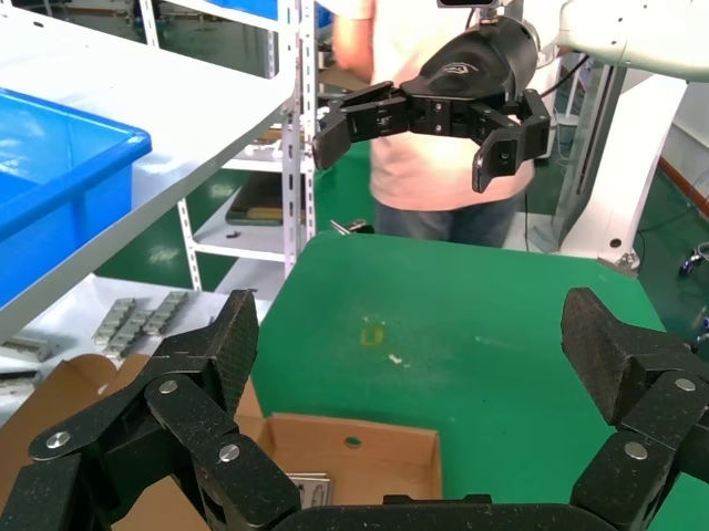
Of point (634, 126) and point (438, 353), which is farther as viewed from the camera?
point (634, 126)

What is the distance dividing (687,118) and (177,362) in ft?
12.664

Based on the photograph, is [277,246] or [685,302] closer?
[277,246]

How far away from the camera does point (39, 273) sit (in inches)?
12.07

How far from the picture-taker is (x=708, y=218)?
2.711 metres

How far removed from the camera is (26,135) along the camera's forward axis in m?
0.386

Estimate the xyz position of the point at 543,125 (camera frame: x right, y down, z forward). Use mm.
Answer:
(112, -83, 281)

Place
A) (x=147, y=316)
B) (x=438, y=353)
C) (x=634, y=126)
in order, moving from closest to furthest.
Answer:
(x=438, y=353)
(x=147, y=316)
(x=634, y=126)

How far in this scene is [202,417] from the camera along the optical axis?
3.87 inches

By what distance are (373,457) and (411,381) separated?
0.409ft

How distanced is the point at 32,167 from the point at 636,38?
0.586 m

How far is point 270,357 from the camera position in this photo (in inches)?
24.86

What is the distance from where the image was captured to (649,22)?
1.578 ft

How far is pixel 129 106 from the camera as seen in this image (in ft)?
1.765

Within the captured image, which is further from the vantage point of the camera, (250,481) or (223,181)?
(223,181)

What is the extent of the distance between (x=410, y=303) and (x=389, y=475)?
0.962 ft

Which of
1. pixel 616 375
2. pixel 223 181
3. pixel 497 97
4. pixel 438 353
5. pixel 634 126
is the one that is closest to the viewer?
pixel 616 375

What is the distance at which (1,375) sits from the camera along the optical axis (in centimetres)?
71.4

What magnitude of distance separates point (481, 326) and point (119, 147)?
1.695 feet

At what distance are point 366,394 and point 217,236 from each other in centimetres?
127.2

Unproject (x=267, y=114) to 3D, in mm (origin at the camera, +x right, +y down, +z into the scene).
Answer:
(-105, -183, 591)

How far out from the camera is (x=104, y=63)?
0.606 meters

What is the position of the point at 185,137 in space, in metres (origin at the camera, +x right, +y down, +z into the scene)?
(-0.176, -0.133, 0.511)
